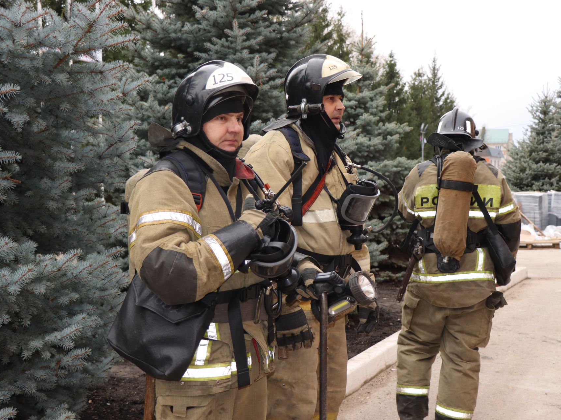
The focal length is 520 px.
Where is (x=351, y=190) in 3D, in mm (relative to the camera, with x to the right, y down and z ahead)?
(428, -120, 3153)

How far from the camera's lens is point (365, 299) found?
9.42 feet

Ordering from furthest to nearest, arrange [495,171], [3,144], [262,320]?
[495,171]
[3,144]
[262,320]

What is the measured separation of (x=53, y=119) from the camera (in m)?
3.21

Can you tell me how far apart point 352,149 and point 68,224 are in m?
4.36

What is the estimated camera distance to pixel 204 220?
2.25 m

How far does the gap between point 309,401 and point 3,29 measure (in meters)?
2.64

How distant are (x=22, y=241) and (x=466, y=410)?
3.29 meters

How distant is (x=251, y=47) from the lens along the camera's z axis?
5903 millimetres

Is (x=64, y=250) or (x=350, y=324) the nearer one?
(x=64, y=250)

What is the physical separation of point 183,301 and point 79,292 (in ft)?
5.00

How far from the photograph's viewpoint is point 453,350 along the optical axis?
13.3 feet

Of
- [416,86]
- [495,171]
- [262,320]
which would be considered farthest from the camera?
[416,86]

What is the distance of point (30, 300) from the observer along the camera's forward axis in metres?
2.90

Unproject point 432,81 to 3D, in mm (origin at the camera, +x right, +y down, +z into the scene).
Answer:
(6356, -5360, 21795)

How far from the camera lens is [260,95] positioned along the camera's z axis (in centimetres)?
580

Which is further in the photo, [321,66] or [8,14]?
[321,66]

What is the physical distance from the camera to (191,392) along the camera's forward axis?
214cm

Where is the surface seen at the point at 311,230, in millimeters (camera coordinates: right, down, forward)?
(186, 120, 3119)

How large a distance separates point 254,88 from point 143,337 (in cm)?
124

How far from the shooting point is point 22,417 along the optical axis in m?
3.13

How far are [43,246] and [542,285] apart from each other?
9.63 m

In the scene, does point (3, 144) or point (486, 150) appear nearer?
point (3, 144)
